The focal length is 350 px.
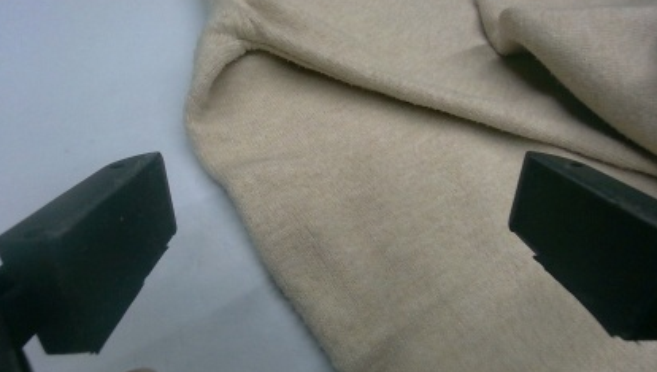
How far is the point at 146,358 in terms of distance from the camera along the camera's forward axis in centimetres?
10.2

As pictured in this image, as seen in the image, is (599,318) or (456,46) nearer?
(599,318)

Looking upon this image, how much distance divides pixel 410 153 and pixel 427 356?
0.08m

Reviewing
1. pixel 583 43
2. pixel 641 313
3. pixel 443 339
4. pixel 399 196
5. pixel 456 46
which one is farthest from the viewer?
pixel 456 46

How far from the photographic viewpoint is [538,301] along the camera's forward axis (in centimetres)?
11.8

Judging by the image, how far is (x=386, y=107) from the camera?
0.17 metres

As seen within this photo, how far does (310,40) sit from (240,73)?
3.8cm

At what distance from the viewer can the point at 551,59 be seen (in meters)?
0.16

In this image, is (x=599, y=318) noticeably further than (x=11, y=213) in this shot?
No

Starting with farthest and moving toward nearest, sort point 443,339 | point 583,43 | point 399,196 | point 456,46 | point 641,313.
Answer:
point 456,46 > point 583,43 > point 399,196 > point 443,339 > point 641,313

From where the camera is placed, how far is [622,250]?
0.203 ft

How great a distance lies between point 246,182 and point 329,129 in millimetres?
45

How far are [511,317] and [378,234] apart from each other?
0.05 meters

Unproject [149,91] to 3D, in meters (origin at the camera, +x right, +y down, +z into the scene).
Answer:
(-0.086, -0.045, 0.164)

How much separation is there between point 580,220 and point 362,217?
73mm

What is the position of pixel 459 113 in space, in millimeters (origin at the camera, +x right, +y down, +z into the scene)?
(60, -33, 159)

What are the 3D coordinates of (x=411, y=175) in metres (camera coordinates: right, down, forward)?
(0.035, -0.004, 0.144)

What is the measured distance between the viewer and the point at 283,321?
0.11m

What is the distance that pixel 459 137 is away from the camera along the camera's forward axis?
159 mm

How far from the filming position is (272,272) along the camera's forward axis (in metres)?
0.12

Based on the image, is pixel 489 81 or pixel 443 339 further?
pixel 489 81

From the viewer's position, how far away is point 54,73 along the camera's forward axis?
0.17 m

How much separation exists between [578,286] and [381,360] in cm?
5.8
